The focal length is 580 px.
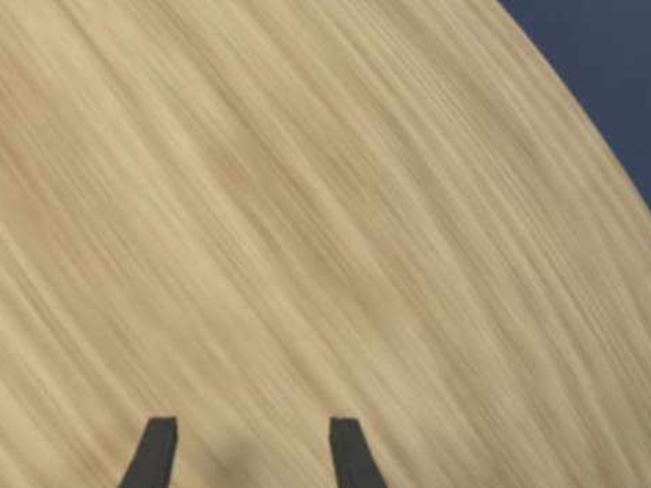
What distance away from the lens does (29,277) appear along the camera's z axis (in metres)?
0.130

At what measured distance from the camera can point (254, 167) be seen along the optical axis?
17.0 cm

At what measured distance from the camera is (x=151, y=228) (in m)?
0.149

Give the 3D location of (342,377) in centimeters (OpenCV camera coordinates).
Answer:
(0.5, 3.7, 16.1)

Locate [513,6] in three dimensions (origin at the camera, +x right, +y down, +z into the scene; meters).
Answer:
(0.166, -0.203, 0.458)

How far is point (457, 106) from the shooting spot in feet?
0.731

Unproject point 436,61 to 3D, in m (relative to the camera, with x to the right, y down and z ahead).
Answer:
(0.046, -0.074, 0.227)

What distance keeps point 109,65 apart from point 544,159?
7.02 inches

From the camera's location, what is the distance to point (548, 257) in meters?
0.220

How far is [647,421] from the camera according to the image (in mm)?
222

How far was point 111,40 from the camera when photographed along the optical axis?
16.2 cm

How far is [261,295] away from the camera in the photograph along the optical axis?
15.7 centimetres

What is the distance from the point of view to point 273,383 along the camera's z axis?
5.93 inches
